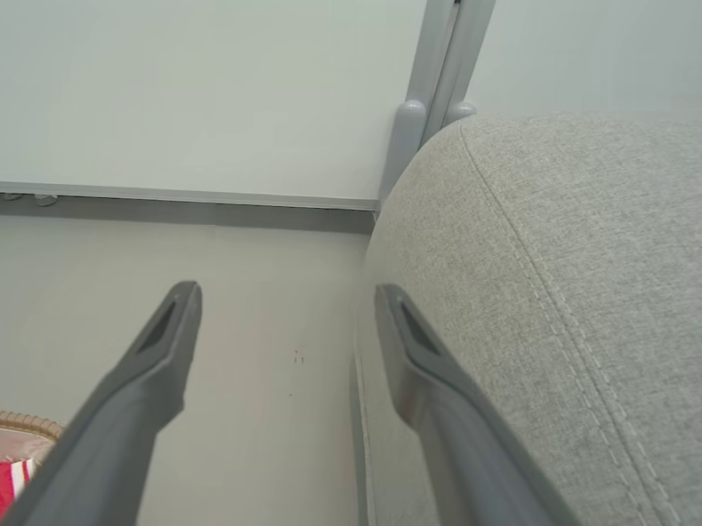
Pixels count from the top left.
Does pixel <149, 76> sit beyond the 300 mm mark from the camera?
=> yes
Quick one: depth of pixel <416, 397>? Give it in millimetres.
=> 85 mm, roughly.
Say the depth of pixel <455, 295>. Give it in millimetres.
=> The camera is 242 mm from pixel <455, 295>.
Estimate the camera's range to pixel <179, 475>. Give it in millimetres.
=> It's roughly 413 mm from the lens.
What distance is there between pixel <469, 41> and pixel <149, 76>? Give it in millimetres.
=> About 405 mm apart.
